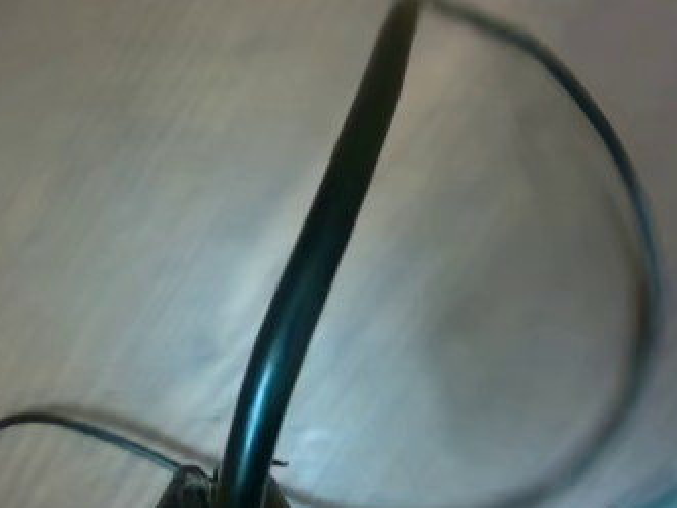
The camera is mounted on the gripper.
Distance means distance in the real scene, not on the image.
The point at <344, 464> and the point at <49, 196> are 0.201 metres apart.
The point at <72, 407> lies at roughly 0.323 metres from the camera.
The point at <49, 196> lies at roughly 0.328 metres from the camera.
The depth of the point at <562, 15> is 0.313 metres.
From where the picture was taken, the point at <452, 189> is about 0.313 metres away.
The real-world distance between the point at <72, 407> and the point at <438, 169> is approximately 0.216 metres.
